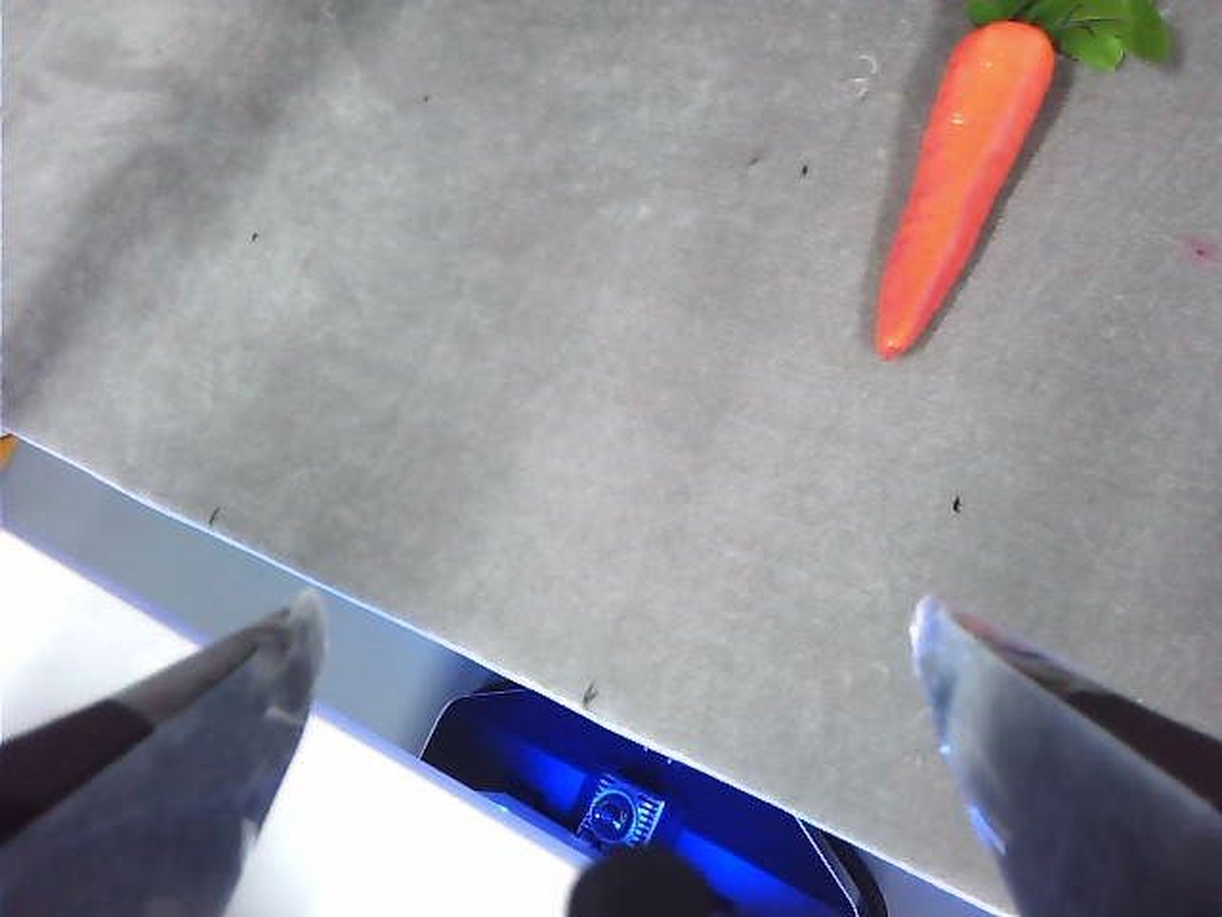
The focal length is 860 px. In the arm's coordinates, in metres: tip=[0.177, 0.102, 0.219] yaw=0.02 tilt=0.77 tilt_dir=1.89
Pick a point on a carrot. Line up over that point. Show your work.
Carrot: at (999, 71)
Spot straight below the gripper: (774, 716)
Offset right in the picture ~ 0.105 m
Offset up in the picture ~ 0.240 m
Picture right, in the arm's axes = (cos(yaw), sin(yaw)) = (cos(0.02), sin(0.02)) = (1.000, 0.020)
Picture up, in the arm's axes = (-sin(yaw), cos(yaw)) = (-0.020, 1.000)
Move = offset right * picture right + offset up * picture up = 0.105 * (1.000, 0.020) + 0.240 * (-0.020, 1.000) = (0.100, 0.242) m
New position = tip + move = (0.177, 0.102) + (0.100, 0.242) = (0.277, 0.344) m
Distance to move = sqrt(0.100**2 + 0.242**2) = 0.262 m
Lined up to begin with (within 0.02 m)? 0.262 >= 0.02, so no
